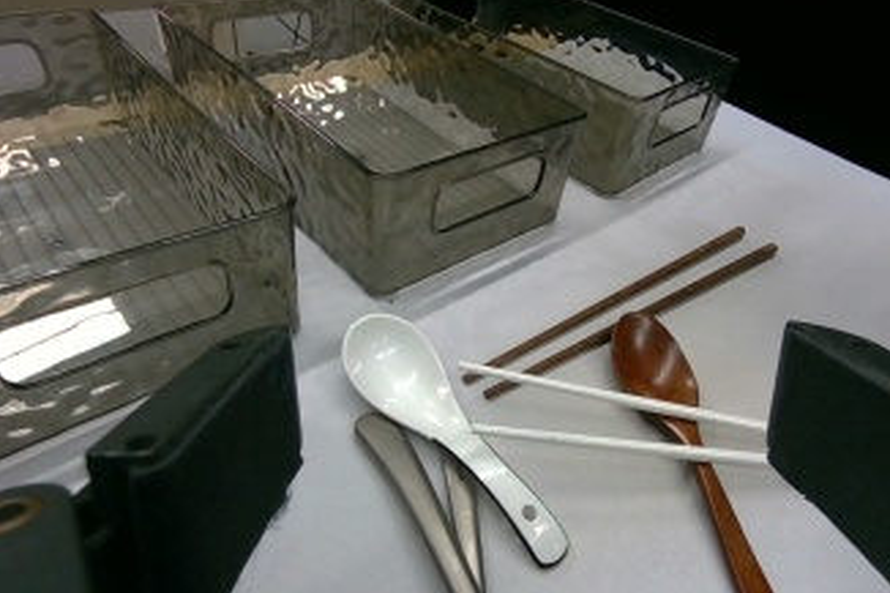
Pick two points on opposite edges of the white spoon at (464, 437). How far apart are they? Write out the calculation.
Real size ≈ 13.2 cm
Edges: (352, 325), (566, 539)
Size in the image = √((566 − 352)² + (539 − 325)²) = 303 px
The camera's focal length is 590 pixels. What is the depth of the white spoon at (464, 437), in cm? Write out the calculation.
Distance from the camera = focal length × real size / size in the image = 590 × 13.2 / 303 = 25.7 cm
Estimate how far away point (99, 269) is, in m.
0.204
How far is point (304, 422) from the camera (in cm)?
25.9
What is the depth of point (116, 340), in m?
0.273
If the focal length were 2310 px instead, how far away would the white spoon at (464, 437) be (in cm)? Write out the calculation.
Distance from the camera = focal length × real size / size in the image = 2310 × 13.2 / 303 = 100.6 cm
